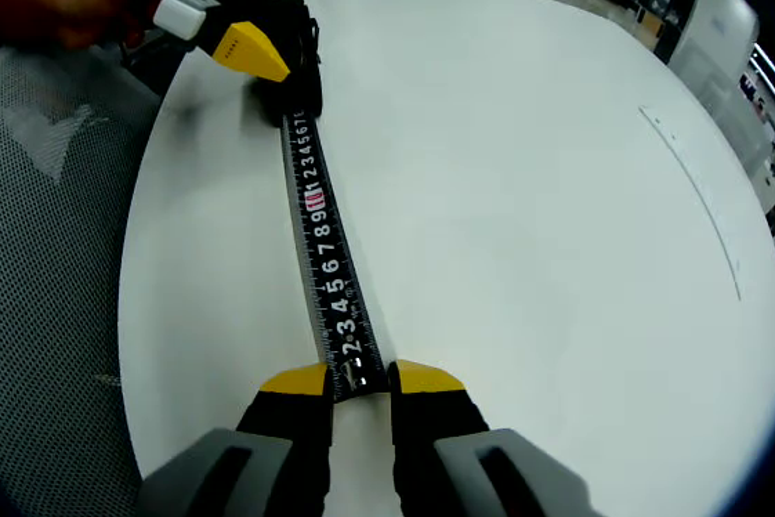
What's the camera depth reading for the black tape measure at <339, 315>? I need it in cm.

about 12.3 cm

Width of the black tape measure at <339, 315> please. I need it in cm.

about 2.5 cm

